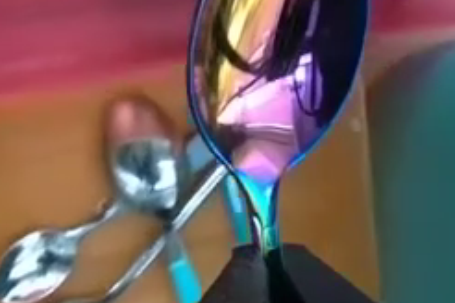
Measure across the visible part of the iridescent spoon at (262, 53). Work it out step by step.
True size ≈ 3.0 cm
Endpoints: (193, 26), (350, 87)
Size in pixels = √((350 − 193)² + (87 − 26)²) = 168 px
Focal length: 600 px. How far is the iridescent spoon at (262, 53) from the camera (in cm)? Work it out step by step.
Depth = focal length × true size ÷ size in pixels = 600 × 3.0 ÷ 168 = 10.7 cm
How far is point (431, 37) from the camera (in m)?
0.271
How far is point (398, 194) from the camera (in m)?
0.248
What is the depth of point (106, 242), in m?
0.306
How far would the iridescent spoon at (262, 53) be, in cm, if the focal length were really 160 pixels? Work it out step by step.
Depth = focal length × true size ÷ size in pixels = 160 × 3.0 ÷ 168 = 2.9 cm
